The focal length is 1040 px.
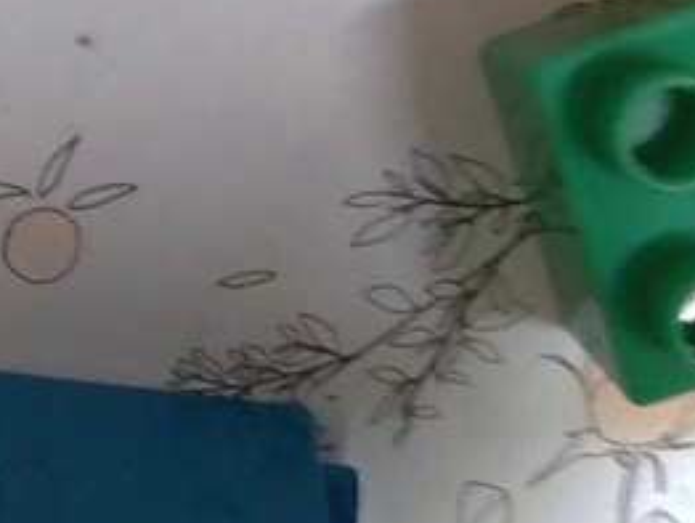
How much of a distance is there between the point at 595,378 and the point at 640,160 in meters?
0.034

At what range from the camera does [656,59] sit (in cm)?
8.5

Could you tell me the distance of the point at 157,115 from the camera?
10.1 centimetres

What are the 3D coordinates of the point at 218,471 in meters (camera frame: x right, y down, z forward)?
(-0.012, 0.019, 0.095)

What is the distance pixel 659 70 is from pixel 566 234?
19 mm

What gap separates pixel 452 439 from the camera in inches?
4.49

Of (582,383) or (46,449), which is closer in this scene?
(46,449)

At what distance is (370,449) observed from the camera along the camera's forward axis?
0.114 metres

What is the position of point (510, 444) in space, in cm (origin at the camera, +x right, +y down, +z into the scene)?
(1.7, 1.9, 11.5)

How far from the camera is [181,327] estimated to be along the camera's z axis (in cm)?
10.8

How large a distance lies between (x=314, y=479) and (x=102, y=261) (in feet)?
0.102

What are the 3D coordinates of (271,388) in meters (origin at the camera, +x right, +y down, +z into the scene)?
(-0.008, 0.013, 0.111)

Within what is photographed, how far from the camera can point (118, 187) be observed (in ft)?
0.337

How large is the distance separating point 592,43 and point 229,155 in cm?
3.6

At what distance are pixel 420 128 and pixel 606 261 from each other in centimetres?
2.4

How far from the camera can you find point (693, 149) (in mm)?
85

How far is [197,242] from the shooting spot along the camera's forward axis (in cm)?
10.5

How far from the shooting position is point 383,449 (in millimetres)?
114

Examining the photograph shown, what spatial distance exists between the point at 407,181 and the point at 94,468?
0.041 metres
